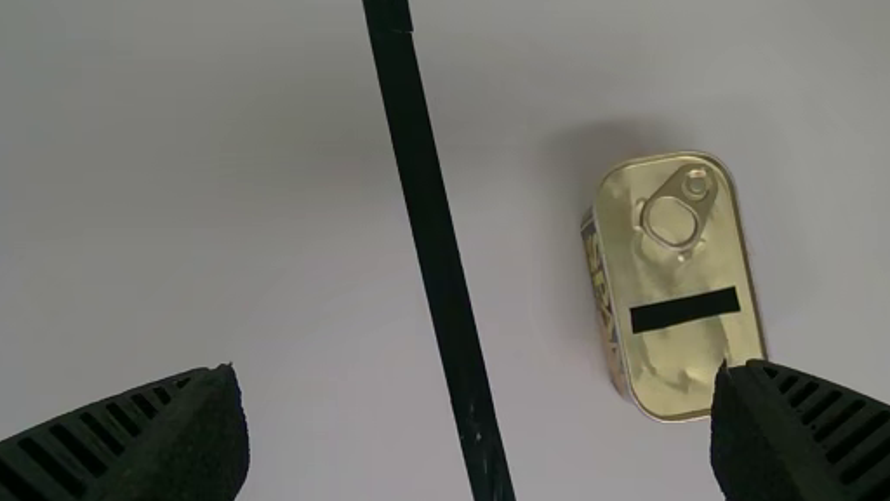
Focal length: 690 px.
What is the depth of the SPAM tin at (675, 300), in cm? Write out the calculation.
Real span ≈ 10.1 cm
Endpoints: (648, 158), (699, 419)
Span in pixels = √((699 − 648)² + (419 − 158)²) = 266 px
Depth = focal length × real span / span in pixels = 690 × 10.1 / 266 = 26.2 cm
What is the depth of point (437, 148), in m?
0.302
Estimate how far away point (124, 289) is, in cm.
29.5
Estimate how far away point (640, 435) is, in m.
0.307
